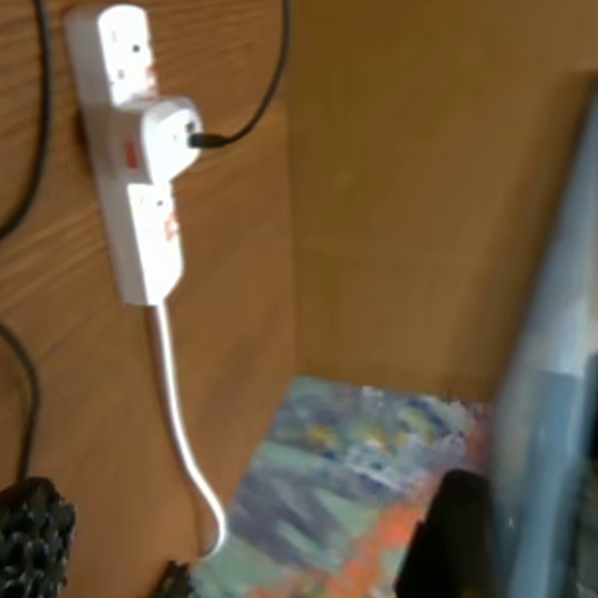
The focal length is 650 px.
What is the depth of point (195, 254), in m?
0.60
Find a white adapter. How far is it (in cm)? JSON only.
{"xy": [137, 123], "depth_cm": 39.1}
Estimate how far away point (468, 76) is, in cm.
75.0
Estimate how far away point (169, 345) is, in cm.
54.4
